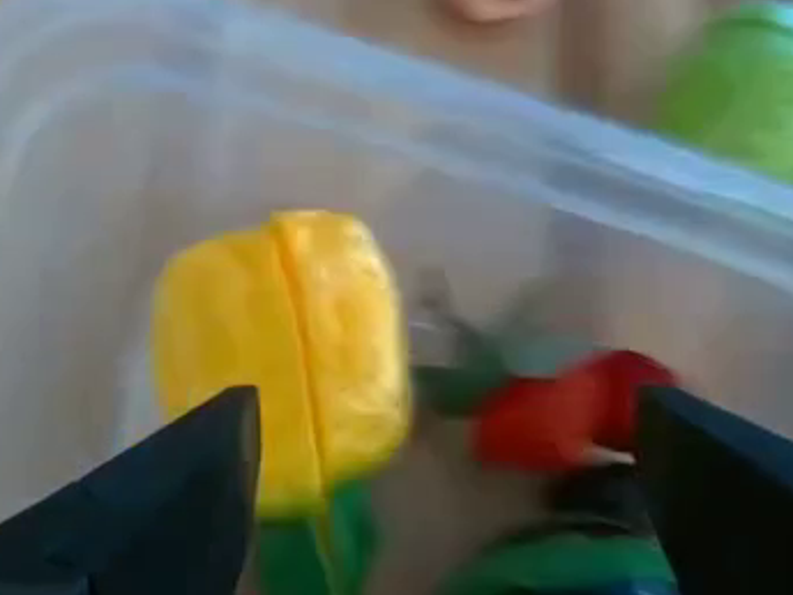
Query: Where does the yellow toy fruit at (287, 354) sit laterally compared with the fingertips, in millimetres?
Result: 27mm to the left
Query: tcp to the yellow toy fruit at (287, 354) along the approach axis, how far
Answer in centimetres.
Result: About 2.4cm
